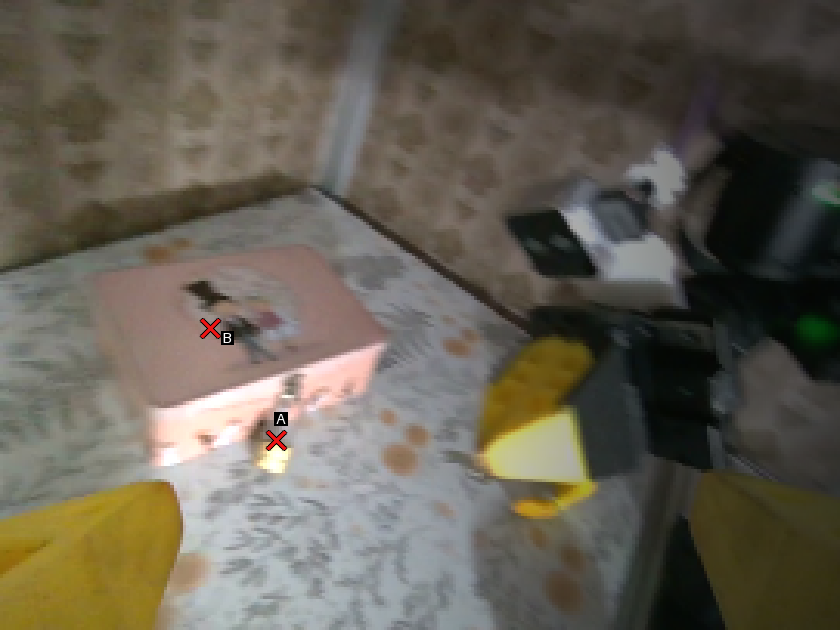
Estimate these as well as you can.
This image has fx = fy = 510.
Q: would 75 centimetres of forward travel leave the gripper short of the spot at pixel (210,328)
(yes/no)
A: No
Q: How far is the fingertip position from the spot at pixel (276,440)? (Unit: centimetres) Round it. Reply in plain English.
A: It's 44 centimetres.
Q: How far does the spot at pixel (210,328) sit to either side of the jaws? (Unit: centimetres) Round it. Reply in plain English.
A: From here, 20 centimetres left.
